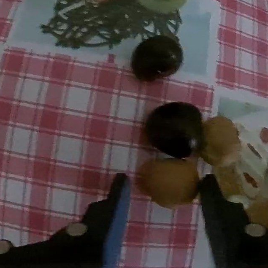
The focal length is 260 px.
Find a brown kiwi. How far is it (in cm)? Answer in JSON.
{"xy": [169, 181], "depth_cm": 11.7}
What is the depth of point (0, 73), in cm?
11.9
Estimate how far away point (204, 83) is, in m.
0.15
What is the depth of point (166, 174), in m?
0.12
